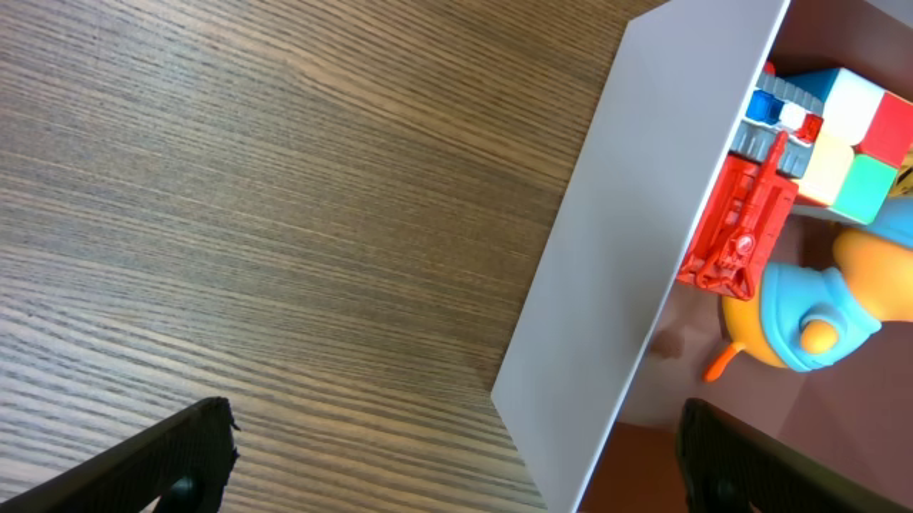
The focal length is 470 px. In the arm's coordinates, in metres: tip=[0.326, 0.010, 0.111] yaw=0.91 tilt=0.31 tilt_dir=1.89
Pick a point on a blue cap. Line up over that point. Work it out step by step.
Blue cap: pixel (892, 225)
Going straight down, the gripper lands at: (408, 276)
Gap right in the picture ≈ 0.198 m
Gap up in the picture ≈ 0.030 m
Picture right, in the arm's axes = (cos(yaw), sin(yaw)) = (cos(0.91), sin(0.91)) = (0.614, 0.790)
Picture up, in the arm's axes = (-sin(yaw), cos(yaw)) = (-0.790, 0.614)
Move = gap right * picture right + gap up * picture up = 0.198 * (0.614, 0.790) + 0.030 * (-0.790, 0.614) = (0.098, 0.175) m
Target = tip + move = (0.326, 0.010) + (0.098, 0.175) = (0.424, 0.185) m
Length of the move = sqrt(0.098^2 + 0.175^2) = 0.201 m
Lined up already (within 0.02 m)? 0.201 >= 0.02, so no
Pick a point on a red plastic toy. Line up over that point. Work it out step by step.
Red plastic toy: pixel (752, 197)
Going straight down, the gripper lands at: (408, 276)
Gap right in the picture ≈ 0.111 m
Gap up in the picture ≈ 0.043 m
Picture right, in the arm's axes = (cos(yaw), sin(yaw)) = (cos(0.91), sin(0.91)) = (0.614, 0.790)
Picture up, in the arm's axes = (-sin(yaw), cos(yaw)) = (-0.790, 0.614)
Move = gap right * picture right + gap up * picture up = 0.111 * (0.614, 0.790) + 0.043 * (-0.790, 0.614) = (0.034, 0.114) m
Target = tip + move = (0.326, 0.010) + (0.034, 0.114) = (0.360, 0.124) m
Length of the move = sqrt(0.034^2 + 0.114^2) = 0.119 m
Lined up already (within 0.02 m)? 0.119 >= 0.02, so no
